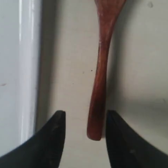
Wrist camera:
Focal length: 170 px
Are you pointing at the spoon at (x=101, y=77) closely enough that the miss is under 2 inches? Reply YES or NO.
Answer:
YES
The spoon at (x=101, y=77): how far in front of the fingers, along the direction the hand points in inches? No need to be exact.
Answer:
Approx. 1 inch.
